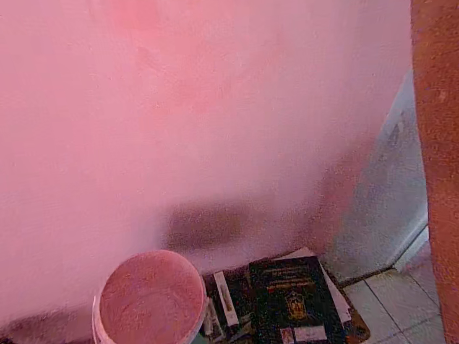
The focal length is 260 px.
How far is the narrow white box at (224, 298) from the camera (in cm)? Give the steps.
Opposite edges: (218, 272), (233, 325)
Real span ≈ 18.4 cm
Span in pixels = √((233 - 218)² + (325 - 272)²) = 55 px
Distance = focal length · real span / span in pixels = 260 · 18.4 / 55 = 87.0 cm
